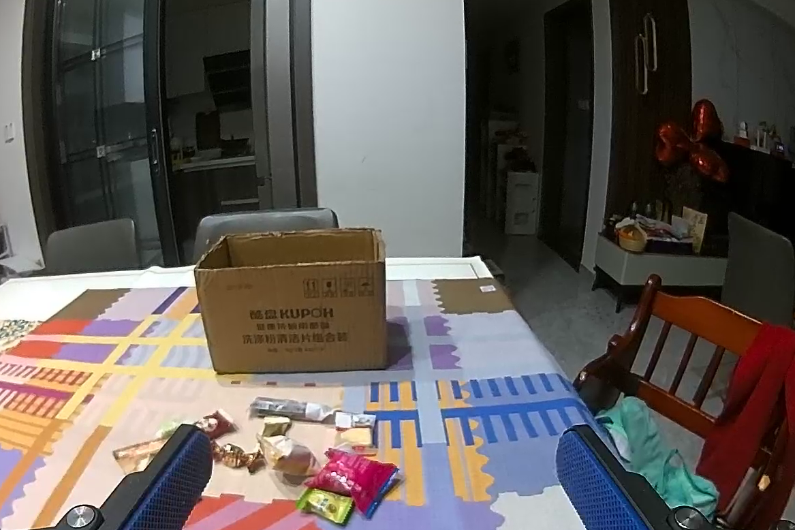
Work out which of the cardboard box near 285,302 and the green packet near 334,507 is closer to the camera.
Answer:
The green packet.
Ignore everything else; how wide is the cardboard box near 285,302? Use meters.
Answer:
About 0.227 meters.
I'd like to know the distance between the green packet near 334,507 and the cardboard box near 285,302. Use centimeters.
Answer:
About 24.7 centimeters.
